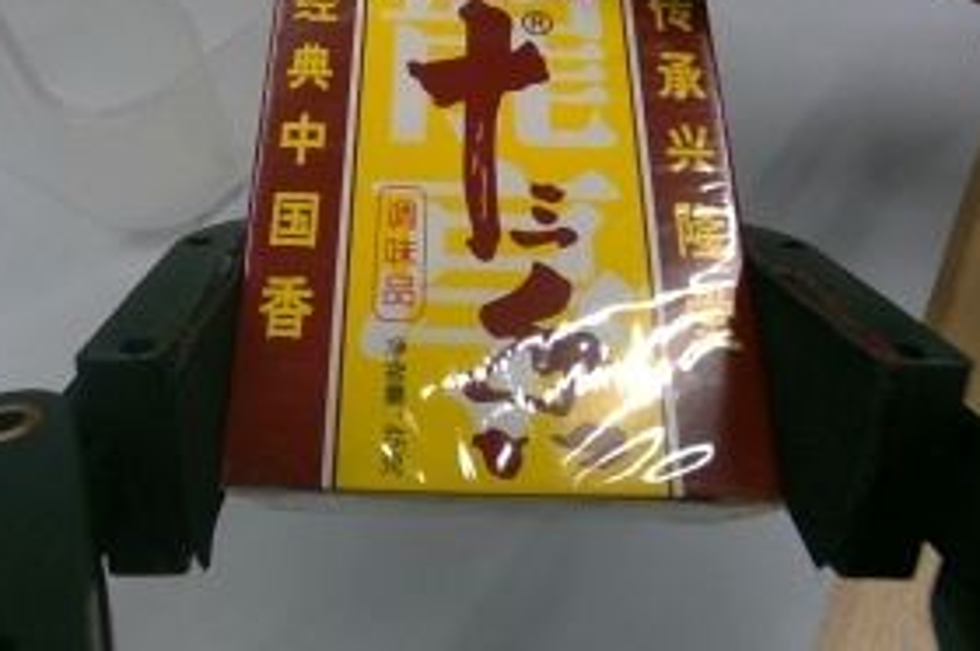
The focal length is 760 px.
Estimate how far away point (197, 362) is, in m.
0.069
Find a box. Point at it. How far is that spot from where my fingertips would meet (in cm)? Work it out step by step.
Where the fingertips would meet: pixel (478, 281), depth ≈ 11.4 cm
Box: pixel (498, 348), depth ≈ 7.7 cm
Ahead = object depth - fingertip depth = 7.7 - 11.4 = -3.7 cm
Right of the fingertips ≈ -0.1 cm
Down from the fingertips ≈ 0.4 cm
Straight-line distance = √(ahead² + right² + down²) = √((-3.7)² + (-0.1)² + 0.4²) = 3.7 cm
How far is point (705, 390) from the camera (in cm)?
7.6
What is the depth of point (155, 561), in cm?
7.0
